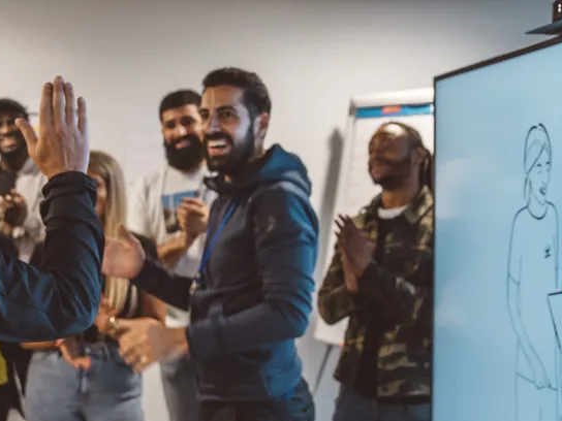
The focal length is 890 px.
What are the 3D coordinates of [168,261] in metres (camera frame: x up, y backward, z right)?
(-0.20, -3.53, -0.45)

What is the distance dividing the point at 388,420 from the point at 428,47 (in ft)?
6.62

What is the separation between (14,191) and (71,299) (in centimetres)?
272

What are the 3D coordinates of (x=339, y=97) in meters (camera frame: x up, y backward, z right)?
(0.51, -4.14, 0.25)

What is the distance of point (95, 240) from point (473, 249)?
815 mm

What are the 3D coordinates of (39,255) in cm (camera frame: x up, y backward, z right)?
(-7, -138, -38)

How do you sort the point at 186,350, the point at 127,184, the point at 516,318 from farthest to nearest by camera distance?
the point at 127,184
the point at 186,350
the point at 516,318

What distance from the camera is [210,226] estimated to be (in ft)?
8.18

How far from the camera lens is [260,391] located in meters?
2.24

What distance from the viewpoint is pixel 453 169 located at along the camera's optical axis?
196cm

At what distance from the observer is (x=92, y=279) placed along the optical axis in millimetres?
1309

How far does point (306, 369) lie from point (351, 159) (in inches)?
38.9

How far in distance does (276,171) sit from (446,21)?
2.17 meters

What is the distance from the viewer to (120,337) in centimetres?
225

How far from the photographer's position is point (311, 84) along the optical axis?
13.5ft

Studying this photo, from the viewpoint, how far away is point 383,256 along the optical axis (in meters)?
2.94

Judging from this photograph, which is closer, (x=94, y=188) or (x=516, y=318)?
(x=94, y=188)

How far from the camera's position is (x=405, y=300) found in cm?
272

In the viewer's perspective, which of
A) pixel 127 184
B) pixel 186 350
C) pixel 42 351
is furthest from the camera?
pixel 127 184

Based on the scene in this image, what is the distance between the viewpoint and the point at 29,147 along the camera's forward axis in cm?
136

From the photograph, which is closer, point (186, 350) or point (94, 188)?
point (94, 188)

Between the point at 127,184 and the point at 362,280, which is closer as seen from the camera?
the point at 362,280

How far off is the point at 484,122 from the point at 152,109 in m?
2.42
